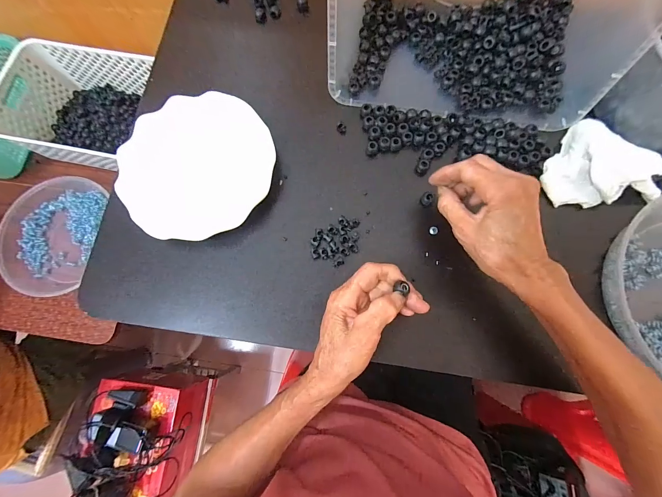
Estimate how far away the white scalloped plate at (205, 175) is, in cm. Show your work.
Edges: (116, 161), (276, 161)
Actual size ≈ 18.7 cm
Size in pixels = 276 - 116 = 160 px
Focal length ≈ 290 px
Depth = focal length × actual size / size in pixels = 290 × 18.7 / 160 = 33.9 cm
